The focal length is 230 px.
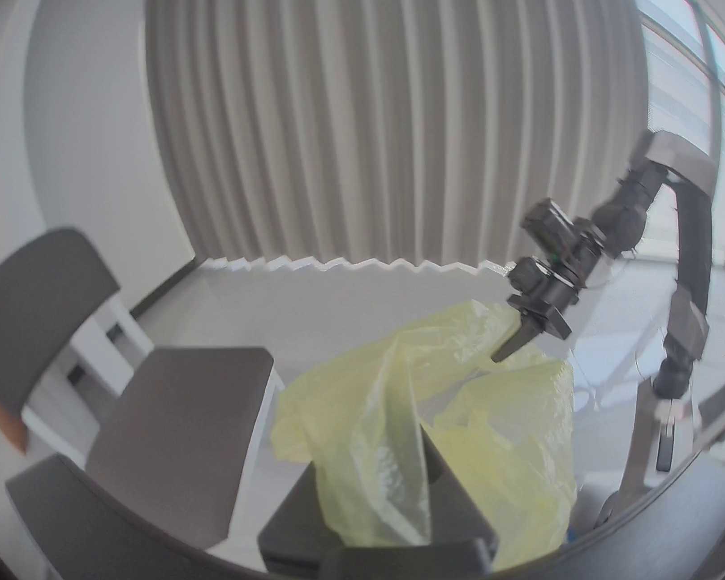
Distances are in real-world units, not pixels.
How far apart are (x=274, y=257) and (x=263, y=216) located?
0.32 metres

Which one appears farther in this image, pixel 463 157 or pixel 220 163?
pixel 220 163

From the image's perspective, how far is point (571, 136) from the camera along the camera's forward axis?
30.76 inches

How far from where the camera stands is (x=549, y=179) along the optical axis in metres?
0.94

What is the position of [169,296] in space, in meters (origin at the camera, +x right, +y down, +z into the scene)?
(-1.475, 0.073, 1.486)

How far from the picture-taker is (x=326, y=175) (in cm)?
128.3

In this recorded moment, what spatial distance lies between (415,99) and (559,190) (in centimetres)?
94.6

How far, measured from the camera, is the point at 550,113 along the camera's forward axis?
752mm

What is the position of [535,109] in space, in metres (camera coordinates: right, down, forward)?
(0.886, -0.913, 0.790)

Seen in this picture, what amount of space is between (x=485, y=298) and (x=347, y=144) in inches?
44.77

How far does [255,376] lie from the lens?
0.41 metres

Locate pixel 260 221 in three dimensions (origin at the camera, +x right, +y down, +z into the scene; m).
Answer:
(-0.719, -0.471, 1.510)

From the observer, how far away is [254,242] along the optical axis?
5.351 ft

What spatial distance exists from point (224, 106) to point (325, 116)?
66.6cm

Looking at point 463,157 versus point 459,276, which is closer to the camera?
point 463,157

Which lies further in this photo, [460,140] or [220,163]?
[220,163]

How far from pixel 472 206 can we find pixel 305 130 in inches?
41.06

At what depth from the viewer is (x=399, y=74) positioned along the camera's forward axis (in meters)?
0.86

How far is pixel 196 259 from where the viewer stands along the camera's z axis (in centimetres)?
181.6

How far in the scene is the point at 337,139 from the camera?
110.5 centimetres

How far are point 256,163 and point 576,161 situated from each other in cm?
190.4
